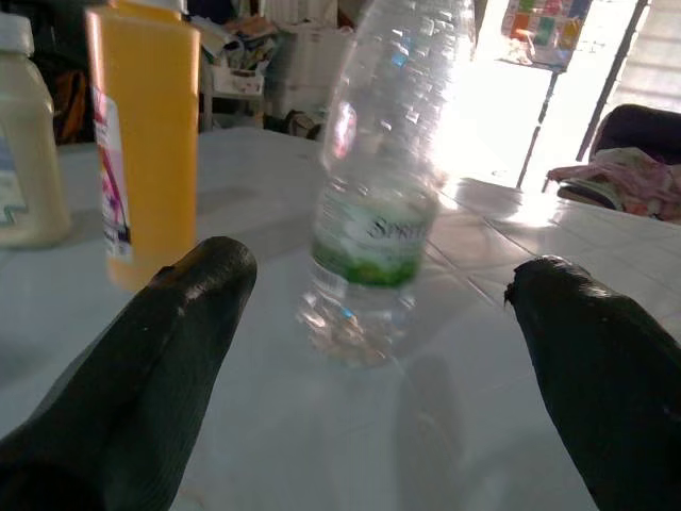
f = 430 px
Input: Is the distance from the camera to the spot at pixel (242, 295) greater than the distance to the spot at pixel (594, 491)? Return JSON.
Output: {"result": true}
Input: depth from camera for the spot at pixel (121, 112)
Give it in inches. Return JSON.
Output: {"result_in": 8.4}
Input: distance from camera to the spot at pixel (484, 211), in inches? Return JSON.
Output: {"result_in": 21.2}
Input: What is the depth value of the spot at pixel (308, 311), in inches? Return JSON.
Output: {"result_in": 8.9}
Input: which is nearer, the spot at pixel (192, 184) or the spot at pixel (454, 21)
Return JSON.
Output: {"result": "spot at pixel (454, 21)"}
